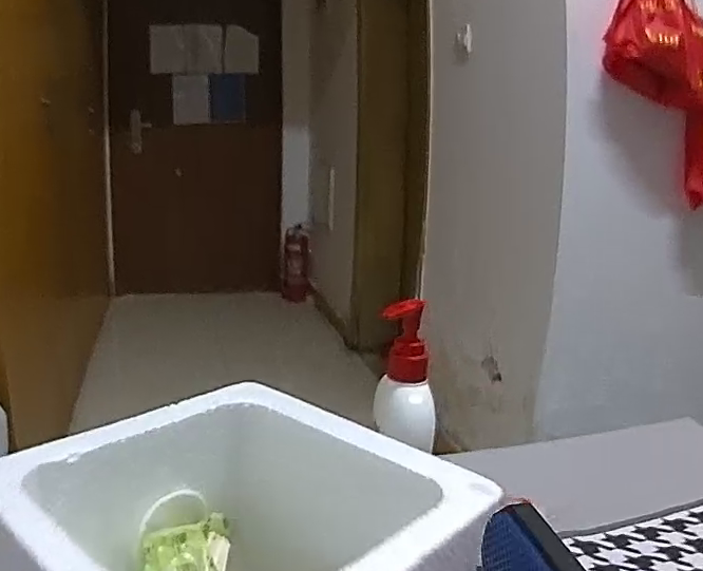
Operator: How far does the spot at pixel (242,46) lie from the point of view of this shot?
Robot: 3.69 m.
Operator: Could you work out the distance between the spot at pixel (562,337) and the spot at pixel (122,356)?
Robot: 2.08 m.
Operator: Tell me if the spot at pixel (122,356) is nearer to the camera than 2 m. (Y/N)
Robot: N.
Operator: For the spot at pixel (315,156) and the spot at pixel (154,369), how much farther from the camera is the first?
Robot: 1.02 m.
Operator: Which is nearest the camera out of the spot at pixel (378,137) and the spot at pixel (562,337)?
Robot: The spot at pixel (562,337).
Operator: Would you say the spot at pixel (368,517) lies more than 0.59 m from where the camera is? (Y/N)
Robot: N.
